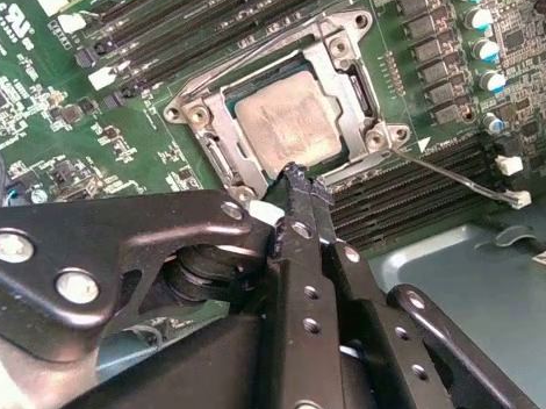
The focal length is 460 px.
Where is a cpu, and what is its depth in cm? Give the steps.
Location: (288, 123)
Edges: (251, 145), (333, 104)
Size in the image = sqrt((333 - 251)^2 + (145 - 104)^2) = 92 px
Physical size ≈ 4.2 cm
Distance = focal length * physical size / size in the image = 460 * 4.2 / 92 = 21.0 cm
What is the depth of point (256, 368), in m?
0.07
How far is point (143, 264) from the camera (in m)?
0.09
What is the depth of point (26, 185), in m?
0.24
